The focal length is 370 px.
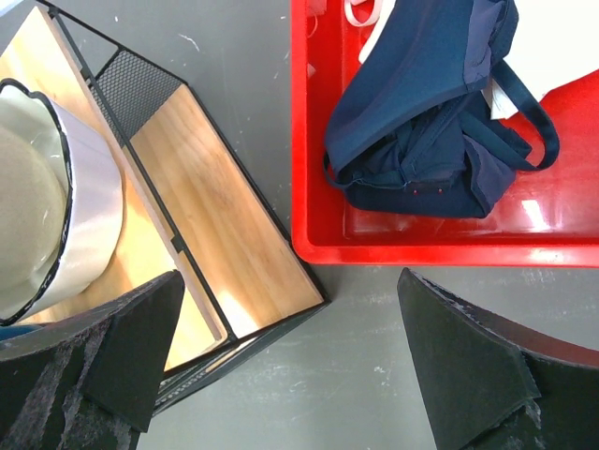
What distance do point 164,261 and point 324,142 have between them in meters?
0.15

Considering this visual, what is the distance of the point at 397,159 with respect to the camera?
271mm

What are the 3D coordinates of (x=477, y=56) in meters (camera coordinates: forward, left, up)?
(0.193, -0.095, 0.091)

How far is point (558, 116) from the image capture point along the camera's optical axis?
0.28 meters

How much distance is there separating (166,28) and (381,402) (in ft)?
1.57

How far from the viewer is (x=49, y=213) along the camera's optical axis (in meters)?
0.19

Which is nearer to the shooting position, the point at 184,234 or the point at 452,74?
the point at 452,74

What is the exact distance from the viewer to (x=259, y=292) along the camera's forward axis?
1.181 feet

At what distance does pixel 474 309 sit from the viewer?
10.1 cm

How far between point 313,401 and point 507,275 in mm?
207

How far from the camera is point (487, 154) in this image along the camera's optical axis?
0.841 ft

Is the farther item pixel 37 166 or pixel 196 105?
pixel 196 105

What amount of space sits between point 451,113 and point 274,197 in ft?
0.62

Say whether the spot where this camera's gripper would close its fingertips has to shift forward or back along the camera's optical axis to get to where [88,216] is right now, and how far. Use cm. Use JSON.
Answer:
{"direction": "forward", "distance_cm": 4.2}

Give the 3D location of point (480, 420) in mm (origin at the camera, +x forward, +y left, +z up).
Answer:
(85, -42, -45)

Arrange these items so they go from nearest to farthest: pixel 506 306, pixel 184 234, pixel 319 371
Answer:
pixel 506 306 → pixel 319 371 → pixel 184 234

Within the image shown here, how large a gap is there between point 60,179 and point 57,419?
163 millimetres

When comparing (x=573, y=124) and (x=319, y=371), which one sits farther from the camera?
(x=319, y=371)

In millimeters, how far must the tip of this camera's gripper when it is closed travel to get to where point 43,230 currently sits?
132

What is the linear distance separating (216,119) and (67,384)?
1.212 feet

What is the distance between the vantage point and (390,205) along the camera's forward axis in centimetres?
29.7

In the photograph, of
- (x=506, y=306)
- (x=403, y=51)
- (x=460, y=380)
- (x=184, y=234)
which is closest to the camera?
(x=460, y=380)

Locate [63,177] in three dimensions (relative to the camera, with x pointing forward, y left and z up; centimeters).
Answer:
(19.7, 12.8, 2.7)

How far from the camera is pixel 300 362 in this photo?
354 mm

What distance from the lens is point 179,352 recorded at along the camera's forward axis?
20.2 cm

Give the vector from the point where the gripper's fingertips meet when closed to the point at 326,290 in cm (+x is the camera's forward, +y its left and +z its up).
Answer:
(19.7, -2.9, -3.8)

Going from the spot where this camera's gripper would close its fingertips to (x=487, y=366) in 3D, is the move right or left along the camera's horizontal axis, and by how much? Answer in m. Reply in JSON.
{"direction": "right", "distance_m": 0.046}
